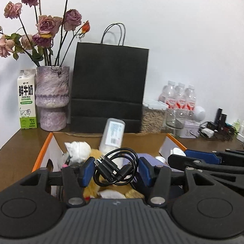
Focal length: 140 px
Please tell me the depth of the spot at column 101, row 89 as seen from the camera.
about 47.0 centimeters
What's the camera's distance to the open orange cardboard box at column 43, row 149?
about 24.3 centimeters
Find the real distance, not the image one, between the open orange cardboard box at column 43, row 149 and the brown table at column 5, row 149.
about 21.8 centimeters
The brown table at column 5, row 149 or the spot at column 101, row 8, which one's closer?
the brown table at column 5, row 149
Which of the spot at column 161, row 75 and the spot at column 167, row 204 is at the front, depth-wise?
the spot at column 167, row 204
Who is nearer to the camera, the spot at column 181, row 45 or the spot at column 53, row 82?
the spot at column 53, row 82
